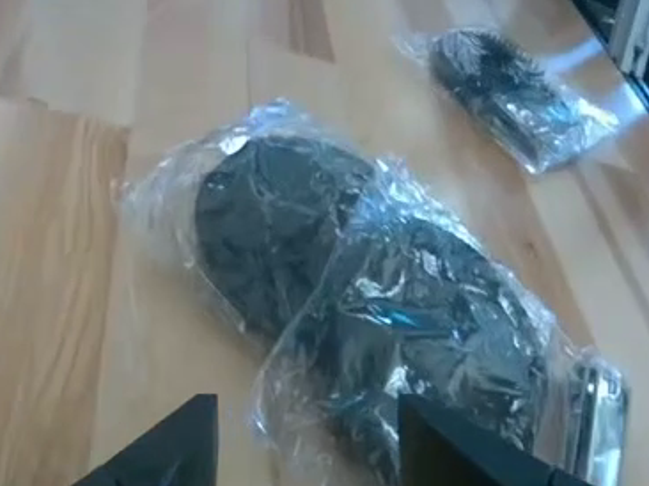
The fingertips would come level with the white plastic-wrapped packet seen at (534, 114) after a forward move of 8.2in.
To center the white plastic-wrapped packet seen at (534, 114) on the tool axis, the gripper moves 4.9in to the right and 2.2in up.
